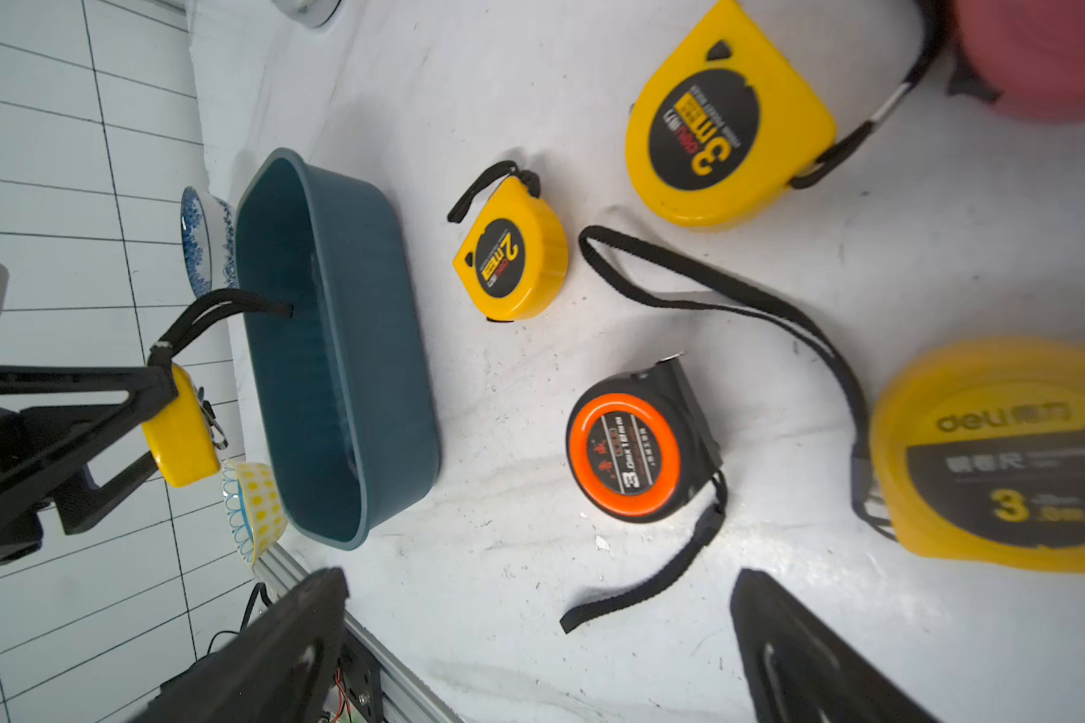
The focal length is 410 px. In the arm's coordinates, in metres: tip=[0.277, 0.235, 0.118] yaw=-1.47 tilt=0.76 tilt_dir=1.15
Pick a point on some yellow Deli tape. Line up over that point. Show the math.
Yellow Deli tape: at (1003, 457)
Going straight down, the gripper lands at: (661, 493)
Error right in the picture ~ 0.081 m
Error up in the picture ~ 0.029 m
Picture right, in the arm's axes = (cos(yaw), sin(yaw)) = (cos(-1.47), sin(-1.47)) = (0.101, -0.995)
Picture up, in the arm's axes = (-sin(yaw), cos(yaw)) = (0.995, 0.101)
Move = error right * picture right + error up * picture up = 0.081 * (0.101, -0.995) + 0.029 * (0.995, 0.101) = (0.037, -0.078) m
Target = tip + move = (0.277, 0.235) + (0.037, -0.078) = (0.314, 0.157) m
Distance to move = sqrt(0.037**2 + (-0.078)**2) = 0.086 m
Lined up to begin with (within 0.02 m)? 0.086 >= 0.02, so no
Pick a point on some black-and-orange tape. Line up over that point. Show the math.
Black-and-orange tape: at (640, 438)
Going straight down, the gripper lands at: (661, 493)
Error right in the picture ~ -0.009 m
Error up in the picture ~ 0.018 m
Picture right, in the arm's axes = (cos(yaw), sin(yaw)) = (cos(-1.47), sin(-1.47)) = (0.101, -0.995)
Picture up, in the arm's axes = (-sin(yaw), cos(yaw)) = (0.995, 0.101)
Move = error right * picture right + error up * picture up = -0.009 * (0.101, -0.995) + 0.018 * (0.995, 0.101) = (0.017, 0.011) m
Target = tip + move = (0.277, 0.235) + (0.017, 0.011) = (0.294, 0.246) m
Distance to move = sqrt(0.017**2 + 0.011**2) = 0.02025 m
Lined up to begin with (within 0.02 m)? 0.02025 >= 0.02, so no
